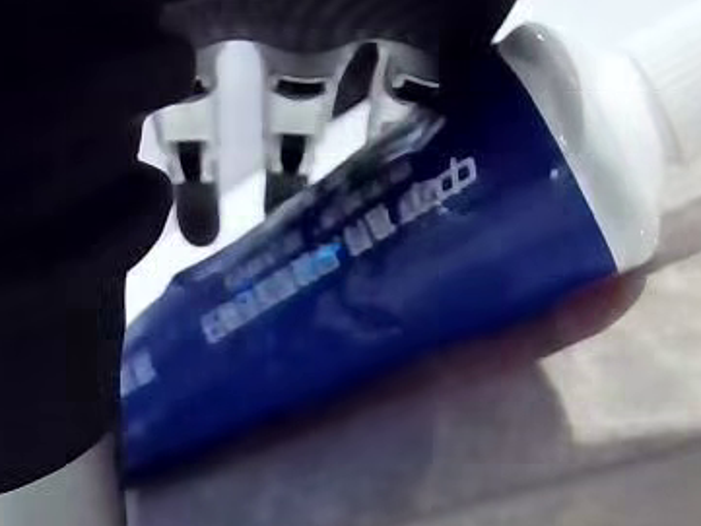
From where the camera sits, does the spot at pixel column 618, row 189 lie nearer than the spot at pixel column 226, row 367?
Yep.
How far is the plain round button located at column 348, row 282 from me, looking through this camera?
No plain round button visible.
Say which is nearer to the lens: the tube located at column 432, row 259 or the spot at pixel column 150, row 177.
The spot at pixel column 150, row 177.
